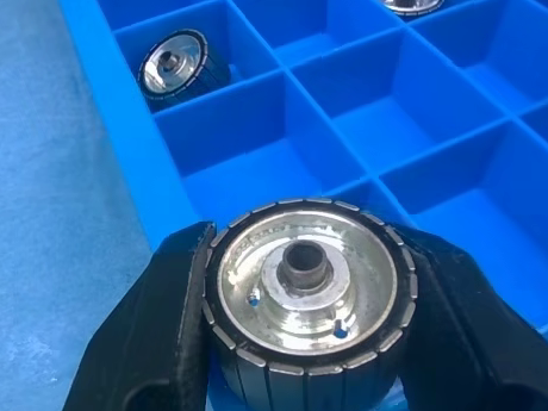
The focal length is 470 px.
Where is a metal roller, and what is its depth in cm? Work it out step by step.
Location: (312, 281)
Endpoints: (205, 306), (409, 320)
Span in the image = sqrt((409 - 205)^2 + (320 - 306)^2) = 204 px
True span: about 3.1 cm
Distance = focal length * true span / span in the image = 470 * 3.1 / 204 = 7.1 cm
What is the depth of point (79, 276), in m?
0.17
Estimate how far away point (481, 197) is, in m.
0.16
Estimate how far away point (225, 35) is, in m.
0.20
